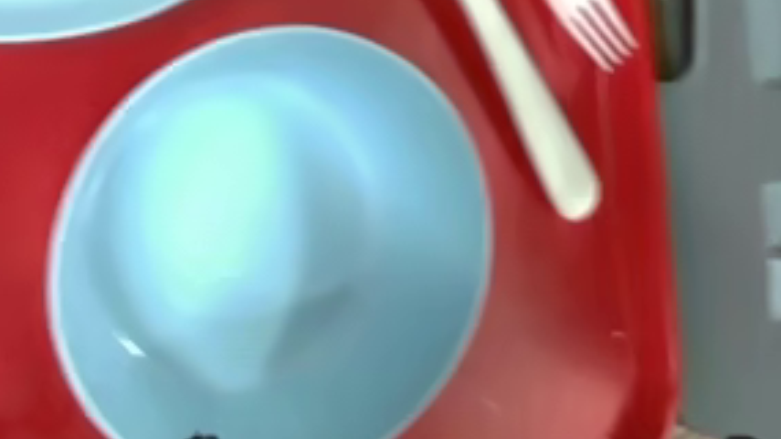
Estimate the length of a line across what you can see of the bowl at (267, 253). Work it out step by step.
True size ≈ 11.6 cm
Edges: (65, 203), (480, 307)
Size in the image = √((480 - 65)² + (307 - 203)²) = 428 px
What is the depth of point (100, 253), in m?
0.234
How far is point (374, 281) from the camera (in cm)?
27.7
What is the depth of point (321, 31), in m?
0.230
